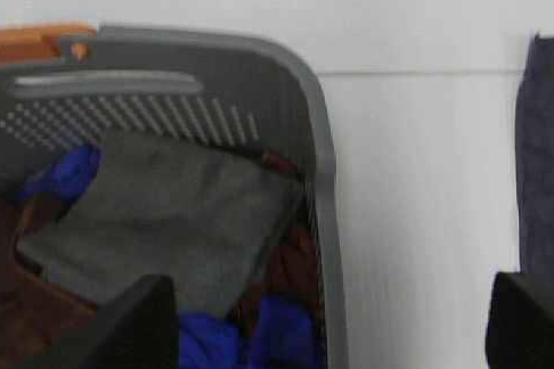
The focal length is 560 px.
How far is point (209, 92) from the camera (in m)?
0.359
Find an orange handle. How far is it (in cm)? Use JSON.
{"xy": [33, 42], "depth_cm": 30.7}
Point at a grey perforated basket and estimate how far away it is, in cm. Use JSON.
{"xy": [238, 93], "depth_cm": 35.6}
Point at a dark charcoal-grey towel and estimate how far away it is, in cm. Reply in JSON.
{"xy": [186, 211], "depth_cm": 40.9}
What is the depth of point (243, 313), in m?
0.398
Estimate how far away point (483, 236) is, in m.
0.471
